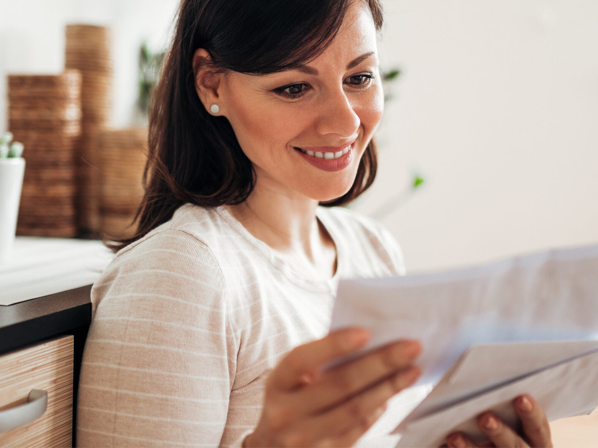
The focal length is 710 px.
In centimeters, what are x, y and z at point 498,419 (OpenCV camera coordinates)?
(19, 18, 67)

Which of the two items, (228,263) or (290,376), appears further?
(228,263)

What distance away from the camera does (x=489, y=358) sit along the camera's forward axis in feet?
1.91

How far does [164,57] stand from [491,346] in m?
0.69

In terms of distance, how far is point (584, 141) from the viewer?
9.95 ft

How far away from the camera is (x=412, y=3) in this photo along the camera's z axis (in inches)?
124

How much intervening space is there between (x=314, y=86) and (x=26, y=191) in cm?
84

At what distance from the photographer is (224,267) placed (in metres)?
0.83

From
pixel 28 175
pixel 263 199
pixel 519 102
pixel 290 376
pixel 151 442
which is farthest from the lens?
pixel 519 102

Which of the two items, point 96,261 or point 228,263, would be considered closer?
point 228,263

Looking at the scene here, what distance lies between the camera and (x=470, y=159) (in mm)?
3165

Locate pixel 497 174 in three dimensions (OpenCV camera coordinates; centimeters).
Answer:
(87, -22, 314)

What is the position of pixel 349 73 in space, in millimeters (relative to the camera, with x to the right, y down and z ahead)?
(65, -196, 922)

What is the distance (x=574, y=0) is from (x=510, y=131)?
0.58 meters

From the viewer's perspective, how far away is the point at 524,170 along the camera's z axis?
122 inches

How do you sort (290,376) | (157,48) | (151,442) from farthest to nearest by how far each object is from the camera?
1. (157,48)
2. (151,442)
3. (290,376)

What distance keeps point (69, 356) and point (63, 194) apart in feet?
2.58

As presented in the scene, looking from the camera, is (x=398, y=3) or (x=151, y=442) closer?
(x=151, y=442)

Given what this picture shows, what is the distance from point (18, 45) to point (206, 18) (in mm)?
834

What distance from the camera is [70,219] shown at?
60.3 inches

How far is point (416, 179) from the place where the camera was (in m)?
2.32

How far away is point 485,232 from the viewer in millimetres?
3186

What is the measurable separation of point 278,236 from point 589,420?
1.83 metres
